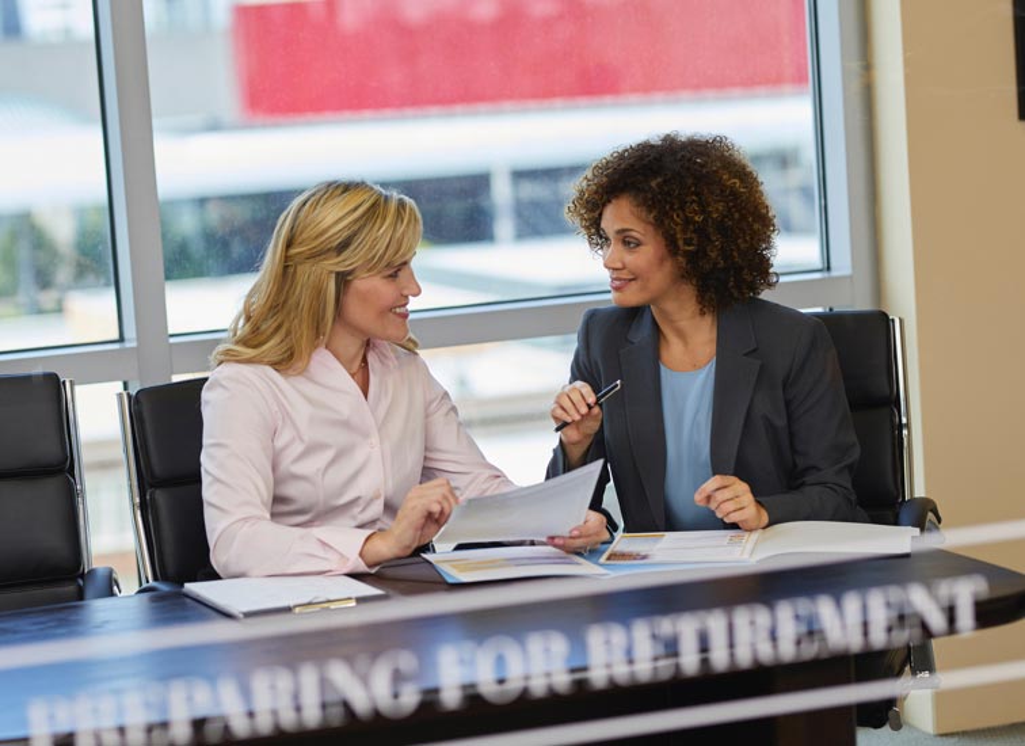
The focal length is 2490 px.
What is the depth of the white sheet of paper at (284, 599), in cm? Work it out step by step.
Edge pixels: (182, 589), (386, 595)
True size ≈ 28.6 cm
Size in pixels = √((386 − 182)² + (595 − 589)²) = 204 px
Distance = focal length × true size / size in pixels = 2490 × 28.6 / 204 = 349.1 cm
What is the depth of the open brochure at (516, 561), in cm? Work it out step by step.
Edge pixels: (424, 557), (607, 572)
True size ≈ 27.4 cm
Size in pixels = √((607 − 424)² + (572 − 557)²) = 184 px
Distance = focal length × true size / size in pixels = 2490 × 27.4 / 184 = 370.8 cm
